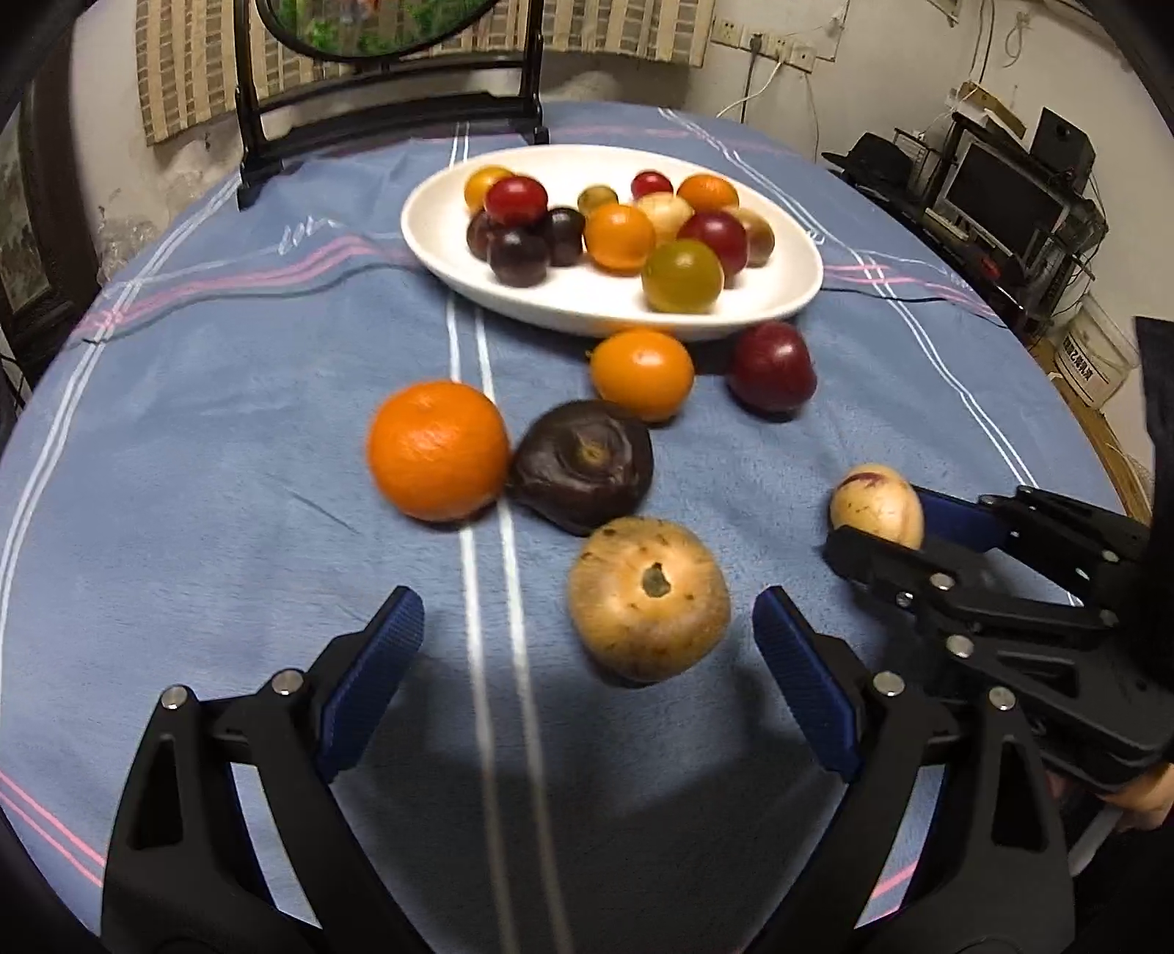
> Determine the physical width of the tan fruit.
About 4.2cm
